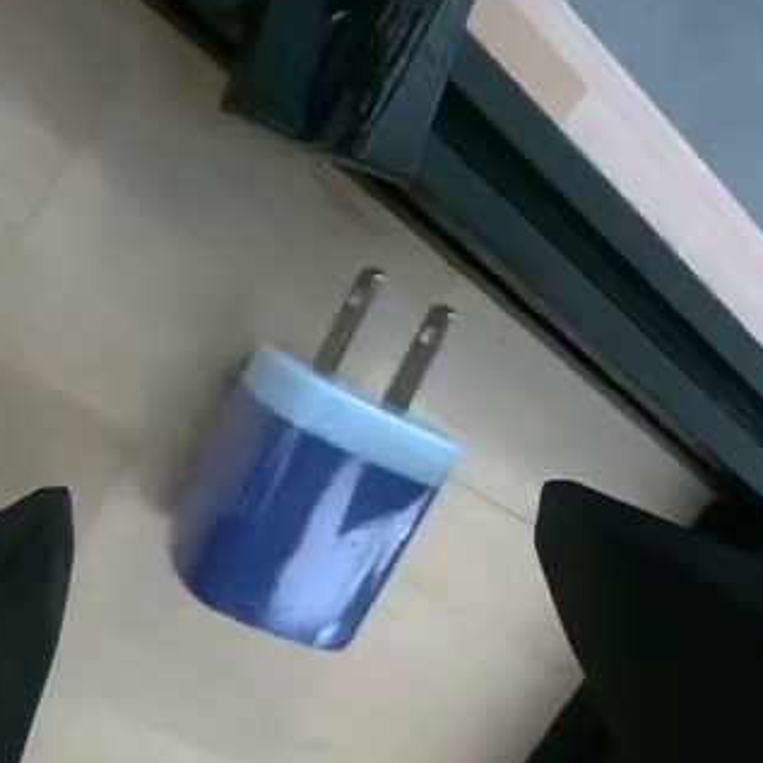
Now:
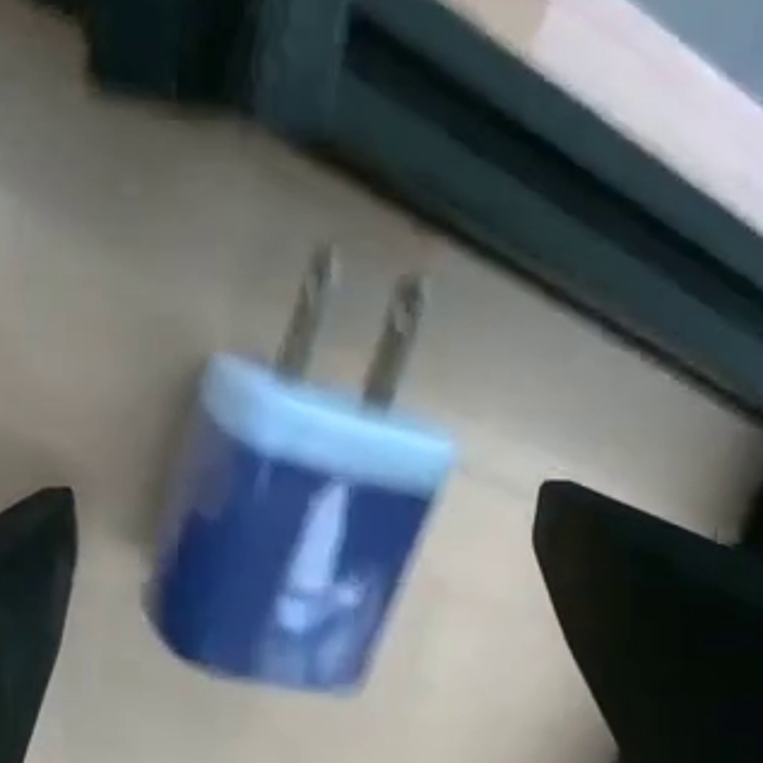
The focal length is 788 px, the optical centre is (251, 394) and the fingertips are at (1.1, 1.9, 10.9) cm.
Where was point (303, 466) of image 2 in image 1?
[329, 442]
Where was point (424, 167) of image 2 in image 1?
[473, 214]
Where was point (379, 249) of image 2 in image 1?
[414, 275]
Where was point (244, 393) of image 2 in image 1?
[284, 373]
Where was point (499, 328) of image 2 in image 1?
[500, 357]
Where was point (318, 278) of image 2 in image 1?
[362, 291]
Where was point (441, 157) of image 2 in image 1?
[492, 209]
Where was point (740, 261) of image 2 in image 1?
[711, 333]
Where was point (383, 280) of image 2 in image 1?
[418, 300]
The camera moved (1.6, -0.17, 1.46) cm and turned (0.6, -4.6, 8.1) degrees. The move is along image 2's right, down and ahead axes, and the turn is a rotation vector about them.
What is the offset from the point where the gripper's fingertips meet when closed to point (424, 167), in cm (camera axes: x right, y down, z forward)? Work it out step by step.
Match in image 1: (473, 214)
Lens distortion: small
Without the rotation = (473, 214) rotated by (-0.6, 4.6, -8.1) degrees = (514, 184)
Shift in x = 514 - 424 = 90 px
Pixels from centre = 514 - 251 = 263 px
Depth = (focal length * move right - pixels from centre * move ahead) / shift = (788 * 1.6 - 263 * 1.46) / 90 = (1260.8 - 383.98) / 90 = 876.82 / 90 = 9.7 cm
Right of the camera = (x - centre x) * depth / focal length = (424 - 251) * 9.7 / 788 = 2.1 cm
Down from the camera = (y - centre y) * depth / focal length = (167 - 394) * 9.7 / 788 = -2.8 cm
From the fingertips = (right, down, depth) - fingertips = (2.1, -2.8, 9.7) - (1.1, 1.9, 10.9) = (1.0, -4.7, -1.2) cm
If I closed now, would that point be between the fingertips? no
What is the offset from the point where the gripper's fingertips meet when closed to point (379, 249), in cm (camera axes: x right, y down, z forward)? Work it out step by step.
Match in image 1: (414, 275)
Lens distortion: small
Without the rotation = (414, 275) rotated by (-0.6, 4.6, -8.1) degrees = (462, 255)
Shift in x = 462 - 379 = 83 px
Pixels from centre = 462 - 251 = 211 px
Depth = (focal length * move right - pixels from centre * move ahead) / shift = (788 * 1.6 - 211 * 1.46) / 83 = (1260.8 - 308.06) / 83 = 952.74 / 83 = 11.5 cm
Right of the camera = (x - centre x) * depth / focal length = (379 - 251) * 11.5 / 788 = 1.9 cm
Down from the camera = (y - centre y) * depth / focal length = (249 - 394) * 11.5 / 788 = -2.1 cm
From the fingertips = (right, down, depth) - fingertips = (1.9, -2.1, 11.5) - (1.1, 1.9, 10.9) = (0.8, -4.0, 0.6) cm
If I closed now, would that point be between the fingertips? no
